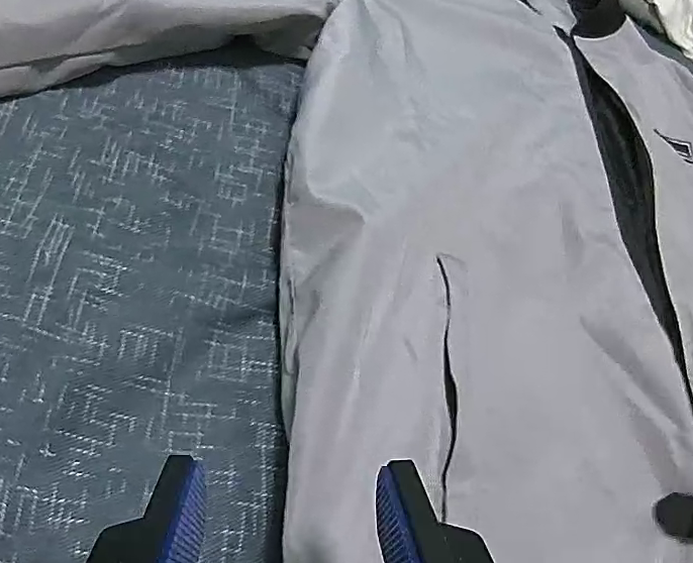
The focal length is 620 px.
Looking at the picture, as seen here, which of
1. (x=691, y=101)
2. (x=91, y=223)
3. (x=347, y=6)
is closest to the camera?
(x=91, y=223)

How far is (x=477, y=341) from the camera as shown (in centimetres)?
25.4

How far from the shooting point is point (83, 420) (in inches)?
7.13

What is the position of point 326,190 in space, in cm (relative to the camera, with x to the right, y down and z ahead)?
(-0.8, -3.6, 24.4)

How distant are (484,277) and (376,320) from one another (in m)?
0.07

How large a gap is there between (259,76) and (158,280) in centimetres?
13.3

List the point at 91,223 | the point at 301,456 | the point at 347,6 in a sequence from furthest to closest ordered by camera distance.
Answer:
1. the point at 347,6
2. the point at 91,223
3. the point at 301,456

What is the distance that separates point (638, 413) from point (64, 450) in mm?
256

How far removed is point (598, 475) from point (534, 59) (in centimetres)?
29.6

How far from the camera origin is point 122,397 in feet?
0.63

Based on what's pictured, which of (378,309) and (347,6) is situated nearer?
(378,309)

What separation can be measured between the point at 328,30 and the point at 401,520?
260 mm

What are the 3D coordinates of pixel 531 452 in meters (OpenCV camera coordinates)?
(0.076, 0.068, 0.237)

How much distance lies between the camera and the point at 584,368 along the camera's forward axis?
27.7cm

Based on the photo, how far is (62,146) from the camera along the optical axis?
9.07 inches

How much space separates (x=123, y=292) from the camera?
21.1cm

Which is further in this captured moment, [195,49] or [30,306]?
[195,49]

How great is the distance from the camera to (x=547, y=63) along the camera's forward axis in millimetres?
418

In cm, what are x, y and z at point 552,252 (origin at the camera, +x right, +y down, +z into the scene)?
(10.8, -1.5, 31.2)

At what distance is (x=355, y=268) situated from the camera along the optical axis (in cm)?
23.6

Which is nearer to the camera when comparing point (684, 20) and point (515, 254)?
point (515, 254)

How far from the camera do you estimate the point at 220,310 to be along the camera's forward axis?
0.735ft

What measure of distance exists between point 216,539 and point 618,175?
354 mm
